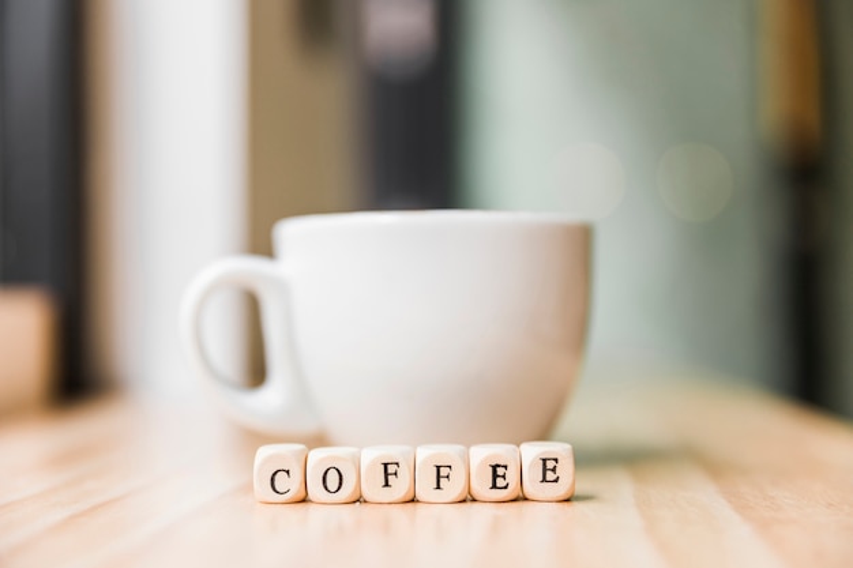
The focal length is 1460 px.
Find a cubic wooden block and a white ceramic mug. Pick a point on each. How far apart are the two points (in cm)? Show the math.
Cubic wooden block: at (548, 470), depth: about 35.5 cm
White ceramic mug: at (410, 326), depth: about 38.0 cm
Offset across the image: about 4.8 cm
Depth offset = 38.0 - 35.5 = 2.5 cm
Total distance = sqrt(offset across the image^2 + depth offset^2) = sqrt(4.8^2 + 2.5^2) = 5.4 cm
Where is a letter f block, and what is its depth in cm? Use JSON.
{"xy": [440, 473], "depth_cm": 35.3}
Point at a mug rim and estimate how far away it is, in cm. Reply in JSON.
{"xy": [433, 217], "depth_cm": 37.9}
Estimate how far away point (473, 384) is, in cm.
38.4
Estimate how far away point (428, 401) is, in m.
0.38
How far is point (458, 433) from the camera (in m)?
0.39
